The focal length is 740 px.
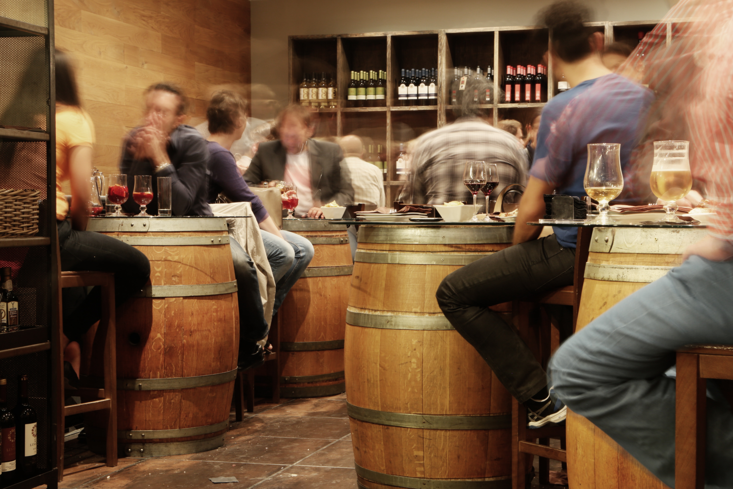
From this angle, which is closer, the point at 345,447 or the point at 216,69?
the point at 345,447

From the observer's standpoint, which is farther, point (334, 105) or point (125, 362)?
point (334, 105)

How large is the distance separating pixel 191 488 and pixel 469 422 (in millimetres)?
969

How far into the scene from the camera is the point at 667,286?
118 centimetres

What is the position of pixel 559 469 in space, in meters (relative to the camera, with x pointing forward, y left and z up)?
(2.65, -0.69, -0.81)

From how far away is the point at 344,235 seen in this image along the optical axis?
3.79 meters

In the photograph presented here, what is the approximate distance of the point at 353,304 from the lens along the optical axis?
2.32 metres

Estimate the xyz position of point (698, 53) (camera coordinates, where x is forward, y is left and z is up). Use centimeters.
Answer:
(111, -50, 29)

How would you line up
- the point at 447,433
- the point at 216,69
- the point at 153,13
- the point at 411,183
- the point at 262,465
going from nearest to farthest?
the point at 447,433
the point at 262,465
the point at 411,183
the point at 153,13
the point at 216,69

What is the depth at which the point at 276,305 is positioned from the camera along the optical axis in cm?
352

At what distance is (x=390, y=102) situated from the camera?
671 cm

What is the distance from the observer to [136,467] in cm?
269

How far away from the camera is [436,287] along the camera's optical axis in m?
2.17

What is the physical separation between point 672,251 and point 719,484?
19.9 inches

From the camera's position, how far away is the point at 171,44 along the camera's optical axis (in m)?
5.91

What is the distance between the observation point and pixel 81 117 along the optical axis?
2.68m

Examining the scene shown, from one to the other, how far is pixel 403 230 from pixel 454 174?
1.53 m

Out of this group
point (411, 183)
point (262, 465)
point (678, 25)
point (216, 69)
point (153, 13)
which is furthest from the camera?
point (216, 69)

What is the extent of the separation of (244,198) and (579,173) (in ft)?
6.06

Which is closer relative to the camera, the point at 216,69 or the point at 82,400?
the point at 82,400

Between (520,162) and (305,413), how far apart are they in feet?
5.33

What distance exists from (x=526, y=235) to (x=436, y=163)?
5.33 feet

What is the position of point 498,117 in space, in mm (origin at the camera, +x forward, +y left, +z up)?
(6621, -1181, 1138)
